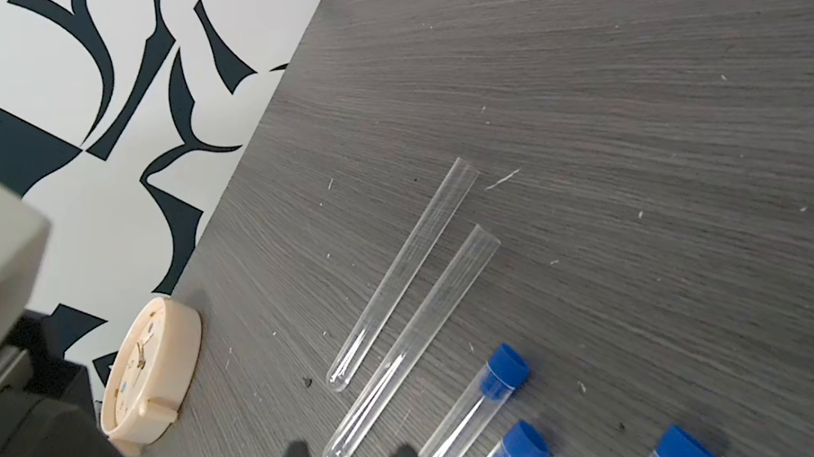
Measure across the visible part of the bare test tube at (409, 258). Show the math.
True span ≈ 15.9 cm
Edge pixels: (330, 387), (469, 163)
Span in pixels = sqrt((469 - 330)^2 + (387 - 163)^2) = 264 px
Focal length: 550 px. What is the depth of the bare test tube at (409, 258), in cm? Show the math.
Distance from the camera = focal length * true span / span in pixels = 550 * 15.9 / 264 = 33.1 cm
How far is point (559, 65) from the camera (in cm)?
31.6
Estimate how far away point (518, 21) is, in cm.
36.8
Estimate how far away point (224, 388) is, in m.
0.46
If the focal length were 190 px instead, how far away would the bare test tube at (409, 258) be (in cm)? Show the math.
Distance from the camera = focal length * true span / span in pixels = 190 * 15.9 / 264 = 11.4 cm
